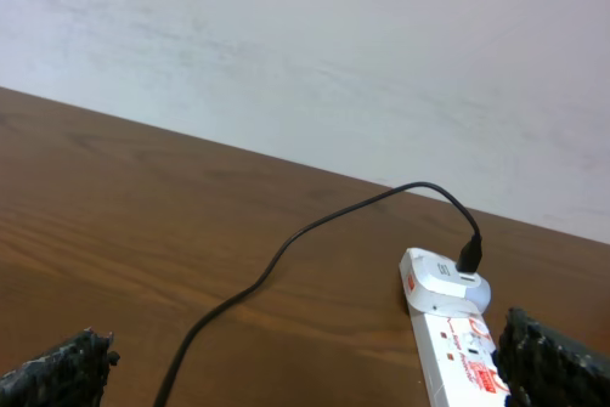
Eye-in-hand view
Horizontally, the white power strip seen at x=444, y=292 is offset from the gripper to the right.
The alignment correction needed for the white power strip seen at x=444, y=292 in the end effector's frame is 12.6 cm right and 12.1 cm down.
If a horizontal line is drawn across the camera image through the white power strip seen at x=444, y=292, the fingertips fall below it.
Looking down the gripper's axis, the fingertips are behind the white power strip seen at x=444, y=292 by 20.0 cm.
